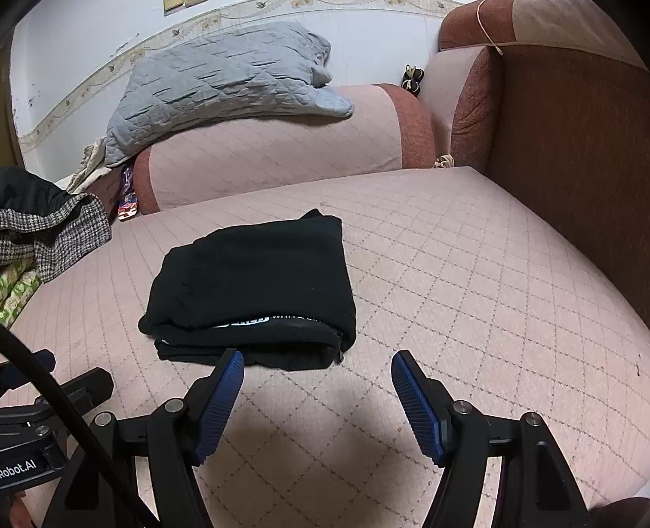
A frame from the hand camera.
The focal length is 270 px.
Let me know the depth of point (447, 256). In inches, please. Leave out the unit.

11.2

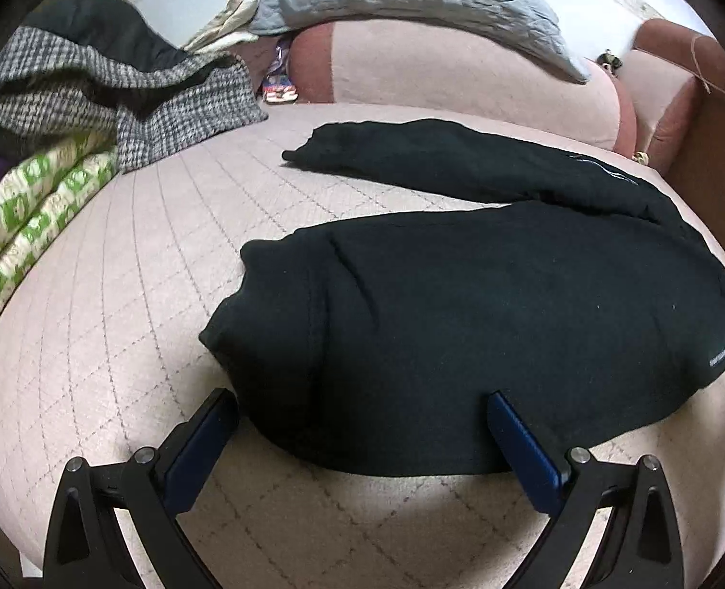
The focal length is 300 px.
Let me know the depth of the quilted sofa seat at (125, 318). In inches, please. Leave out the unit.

5.2

